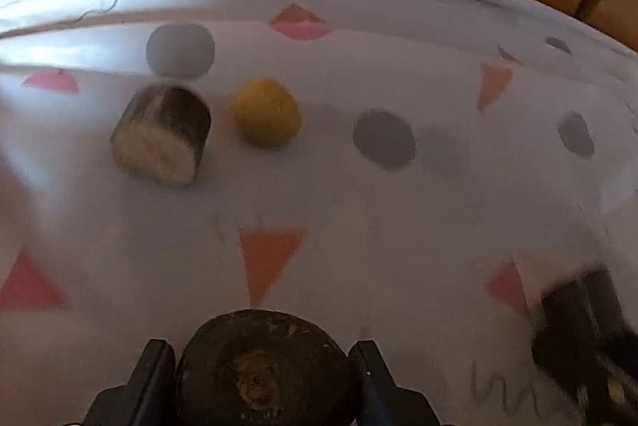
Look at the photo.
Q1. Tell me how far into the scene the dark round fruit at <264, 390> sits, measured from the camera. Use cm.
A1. ~9.8 cm

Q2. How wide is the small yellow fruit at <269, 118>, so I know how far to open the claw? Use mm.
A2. ~26 mm

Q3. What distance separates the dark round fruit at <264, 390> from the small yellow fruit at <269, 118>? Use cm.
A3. ~10.9 cm

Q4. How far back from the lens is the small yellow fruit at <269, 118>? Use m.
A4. ~0.171 m

